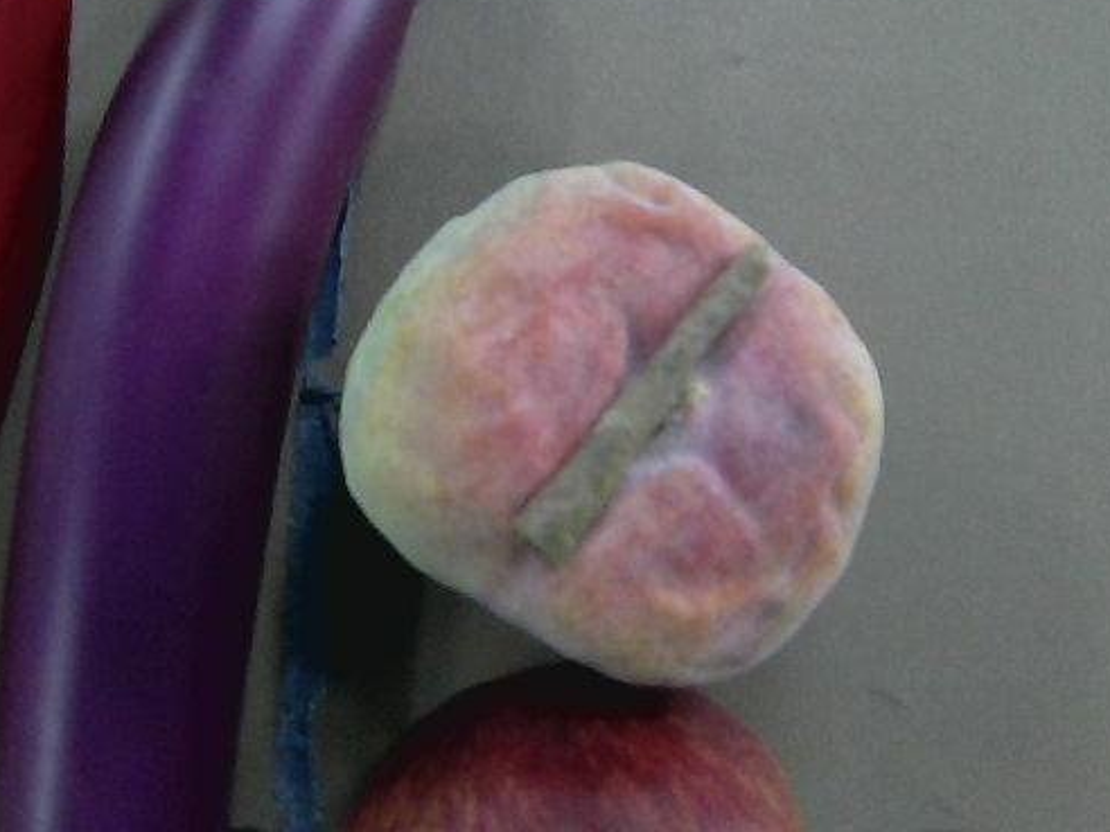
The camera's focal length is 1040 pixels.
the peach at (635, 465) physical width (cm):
7.3
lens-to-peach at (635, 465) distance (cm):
13.5
